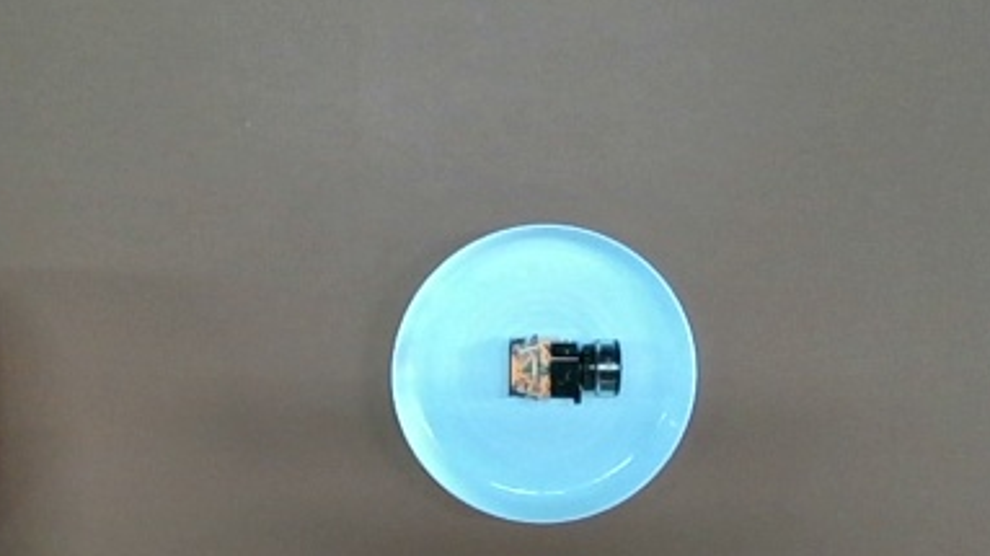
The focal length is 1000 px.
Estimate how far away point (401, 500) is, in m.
0.645
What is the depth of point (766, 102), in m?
0.597
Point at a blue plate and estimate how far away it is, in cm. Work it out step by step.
Position in the image: (523, 459)
Opposite edges: (394, 373), (696, 373)
Size in pixels = 696 - 394 = 302 px
Physical size ≈ 18.3 cm
Distance from the camera = focal length * physical size / size in pixels = 1000 * 18.3 / 302 = 60.6 cm
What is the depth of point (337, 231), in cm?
62.1
